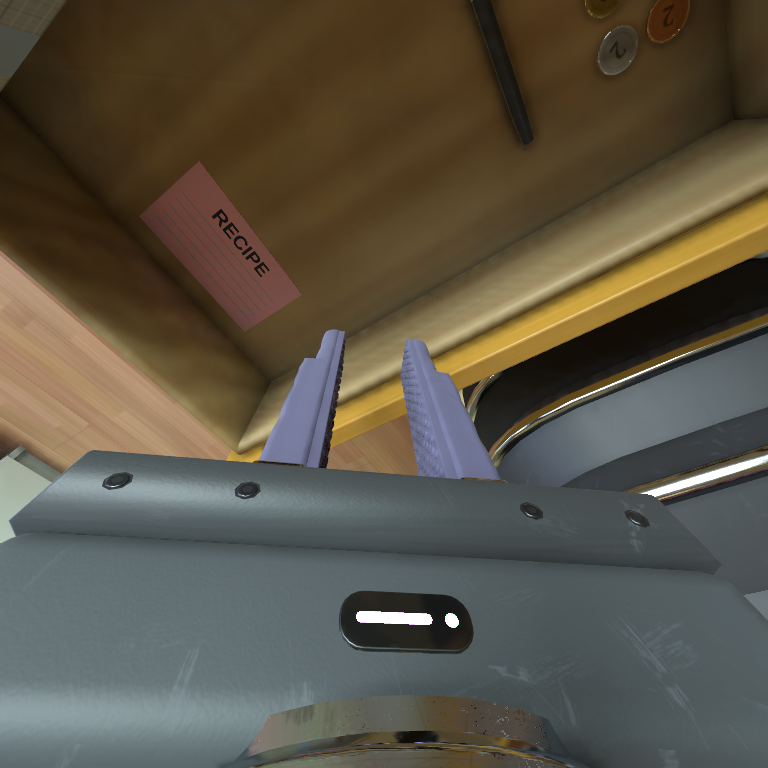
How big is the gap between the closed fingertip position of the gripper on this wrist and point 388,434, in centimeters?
76.5

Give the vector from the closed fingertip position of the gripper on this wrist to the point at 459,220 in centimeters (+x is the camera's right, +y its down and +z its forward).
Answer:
(6.9, -11.9, 9.0)

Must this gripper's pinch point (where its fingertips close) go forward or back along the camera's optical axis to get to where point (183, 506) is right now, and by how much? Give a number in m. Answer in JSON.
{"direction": "back", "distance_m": 0.143}

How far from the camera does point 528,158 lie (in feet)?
0.89

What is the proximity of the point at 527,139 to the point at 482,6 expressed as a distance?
0.08 meters

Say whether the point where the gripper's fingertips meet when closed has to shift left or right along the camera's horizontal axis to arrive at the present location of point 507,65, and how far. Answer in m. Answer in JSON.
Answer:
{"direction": "right", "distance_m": 0.087}

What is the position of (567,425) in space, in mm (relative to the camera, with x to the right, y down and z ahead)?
(134, 30, 260)

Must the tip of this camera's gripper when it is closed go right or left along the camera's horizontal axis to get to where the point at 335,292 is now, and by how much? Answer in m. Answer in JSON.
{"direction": "left", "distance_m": 0.040}

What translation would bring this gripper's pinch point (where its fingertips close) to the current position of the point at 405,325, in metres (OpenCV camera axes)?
(0.025, -0.033, 0.100)

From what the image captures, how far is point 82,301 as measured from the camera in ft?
0.81

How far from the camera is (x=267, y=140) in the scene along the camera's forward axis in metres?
0.27

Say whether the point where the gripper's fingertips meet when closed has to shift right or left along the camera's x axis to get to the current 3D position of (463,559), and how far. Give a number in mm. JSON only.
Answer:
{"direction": "right", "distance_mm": 20}

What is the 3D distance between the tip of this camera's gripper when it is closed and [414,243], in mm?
150

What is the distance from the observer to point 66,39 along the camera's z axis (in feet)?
0.80

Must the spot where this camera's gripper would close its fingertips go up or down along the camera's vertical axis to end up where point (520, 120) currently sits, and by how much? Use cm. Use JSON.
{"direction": "up", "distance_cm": 16.8}

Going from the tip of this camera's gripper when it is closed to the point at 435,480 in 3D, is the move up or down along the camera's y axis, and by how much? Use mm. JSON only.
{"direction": "down", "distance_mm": 39}

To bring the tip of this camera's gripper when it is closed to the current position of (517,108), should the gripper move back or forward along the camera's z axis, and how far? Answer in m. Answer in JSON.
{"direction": "forward", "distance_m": 0.039}

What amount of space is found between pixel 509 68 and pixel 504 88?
10 millimetres

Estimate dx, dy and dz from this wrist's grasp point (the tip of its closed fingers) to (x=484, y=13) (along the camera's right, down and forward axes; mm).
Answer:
(69, -213, 14)
